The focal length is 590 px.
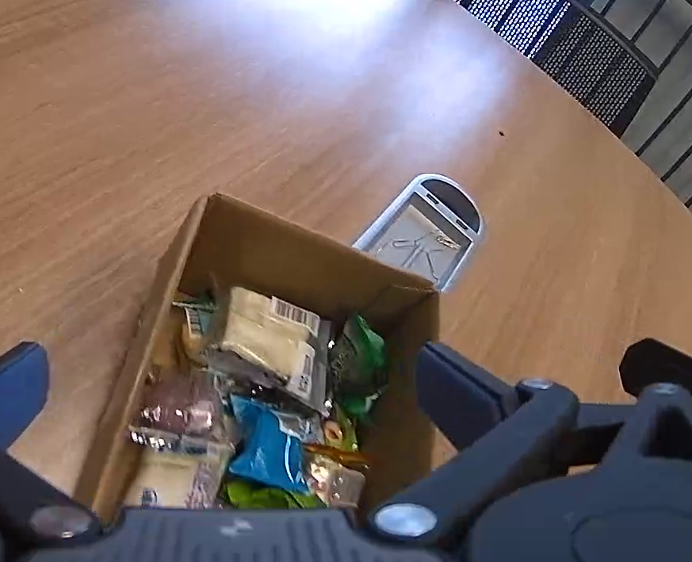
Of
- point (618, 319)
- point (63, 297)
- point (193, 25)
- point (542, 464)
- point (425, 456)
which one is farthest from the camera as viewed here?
point (618, 319)

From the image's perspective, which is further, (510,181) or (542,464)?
(510,181)

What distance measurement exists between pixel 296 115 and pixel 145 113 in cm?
15.5

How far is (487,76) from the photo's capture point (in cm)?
80.9

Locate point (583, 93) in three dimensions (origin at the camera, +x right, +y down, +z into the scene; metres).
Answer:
(0.479, -0.346, 1.055)

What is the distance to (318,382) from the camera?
1.156ft

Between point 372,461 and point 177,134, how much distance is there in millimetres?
311

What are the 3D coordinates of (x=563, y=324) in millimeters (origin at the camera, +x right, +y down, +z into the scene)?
(224, 48, 580)

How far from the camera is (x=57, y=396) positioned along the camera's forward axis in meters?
0.317

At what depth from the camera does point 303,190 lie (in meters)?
0.509

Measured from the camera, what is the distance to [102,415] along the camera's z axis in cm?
32.5

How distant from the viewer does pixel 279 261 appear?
35.5 cm

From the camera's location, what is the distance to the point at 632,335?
63.4 centimetres

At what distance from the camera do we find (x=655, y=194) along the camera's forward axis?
881mm

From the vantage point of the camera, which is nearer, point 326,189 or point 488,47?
point 326,189

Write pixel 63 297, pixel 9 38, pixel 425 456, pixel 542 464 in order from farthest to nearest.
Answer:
pixel 9 38
pixel 63 297
pixel 425 456
pixel 542 464

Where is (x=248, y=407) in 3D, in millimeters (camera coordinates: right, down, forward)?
(-52, 71, 323)

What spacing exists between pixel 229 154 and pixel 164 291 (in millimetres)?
243

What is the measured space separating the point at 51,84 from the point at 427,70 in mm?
480

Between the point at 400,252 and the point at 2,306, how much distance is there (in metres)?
0.331

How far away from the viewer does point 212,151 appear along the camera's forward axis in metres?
0.484

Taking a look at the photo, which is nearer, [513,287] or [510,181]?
[513,287]

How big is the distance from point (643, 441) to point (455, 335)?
0.422m
